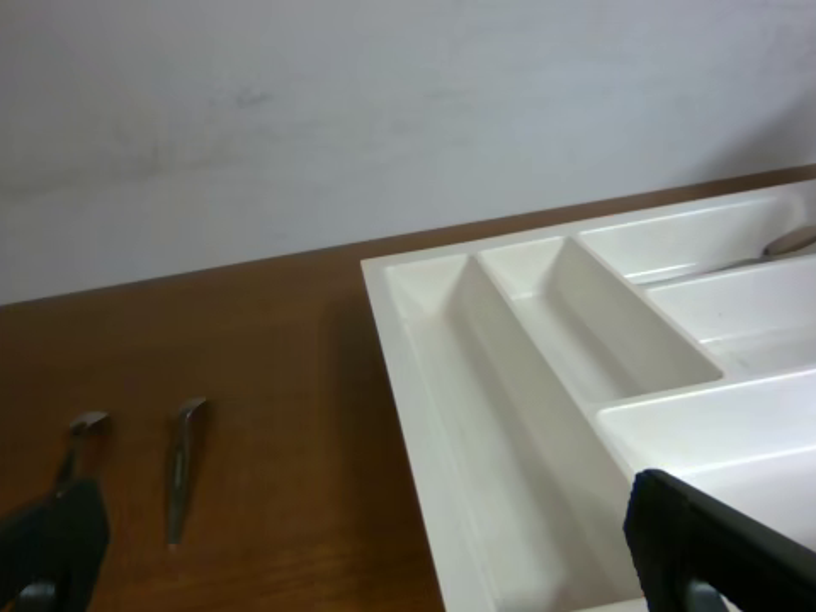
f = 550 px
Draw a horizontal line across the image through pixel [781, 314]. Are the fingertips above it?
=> no
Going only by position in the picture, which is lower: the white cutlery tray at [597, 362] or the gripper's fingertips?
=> the gripper's fingertips
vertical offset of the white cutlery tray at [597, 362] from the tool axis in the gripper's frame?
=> 12.9 centimetres down
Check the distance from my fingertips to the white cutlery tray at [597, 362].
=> 32.4 centimetres
